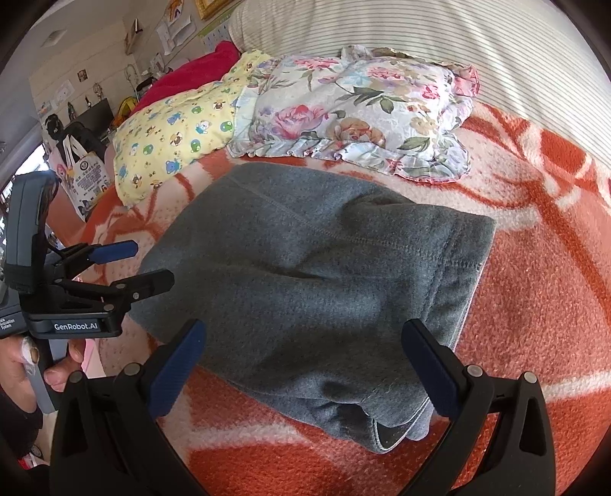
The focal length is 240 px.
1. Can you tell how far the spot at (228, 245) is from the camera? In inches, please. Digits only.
8.7
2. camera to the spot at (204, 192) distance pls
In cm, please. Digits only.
27.8
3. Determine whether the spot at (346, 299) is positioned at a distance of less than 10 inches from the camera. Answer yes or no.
yes
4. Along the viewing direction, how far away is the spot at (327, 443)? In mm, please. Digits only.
137
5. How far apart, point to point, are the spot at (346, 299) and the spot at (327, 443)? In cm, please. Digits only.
11.9
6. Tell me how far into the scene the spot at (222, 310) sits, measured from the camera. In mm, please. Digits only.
183
